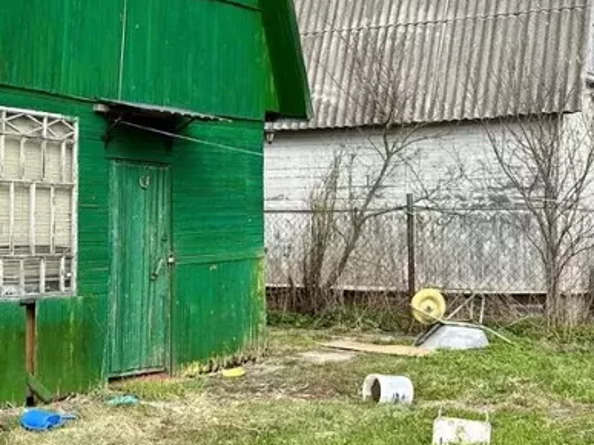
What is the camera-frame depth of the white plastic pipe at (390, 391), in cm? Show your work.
Opposite edges: (361, 389), (414, 391)
True span across the line of sight: about 44.3 cm
Apparent span = sqrt((414 - 361)^2 + (391 - 389)^2) = 53 px
Focal length: about 1090 px
Distance = focal length * true span / apparent span = 1090 * 44.3 / 53 = 911.1 cm
